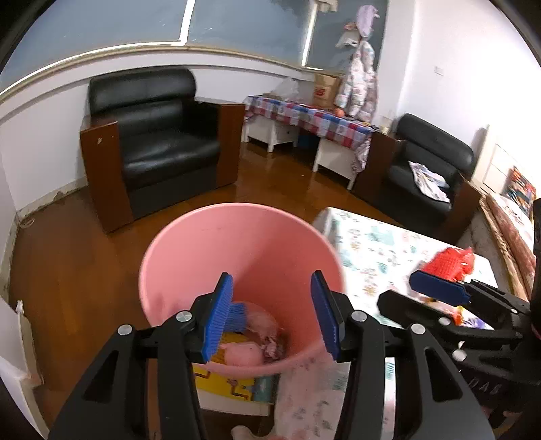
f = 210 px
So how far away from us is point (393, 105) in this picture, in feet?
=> 4.8 feet
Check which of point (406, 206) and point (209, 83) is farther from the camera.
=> point (209, 83)
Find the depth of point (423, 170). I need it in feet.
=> 3.9 feet
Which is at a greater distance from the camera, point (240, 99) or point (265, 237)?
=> point (240, 99)
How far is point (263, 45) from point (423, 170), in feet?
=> 6.0 feet
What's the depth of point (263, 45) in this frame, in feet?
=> 4.9 feet
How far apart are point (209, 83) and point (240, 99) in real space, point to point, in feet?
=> 1.3 feet
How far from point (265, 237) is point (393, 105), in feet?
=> 6.4 feet
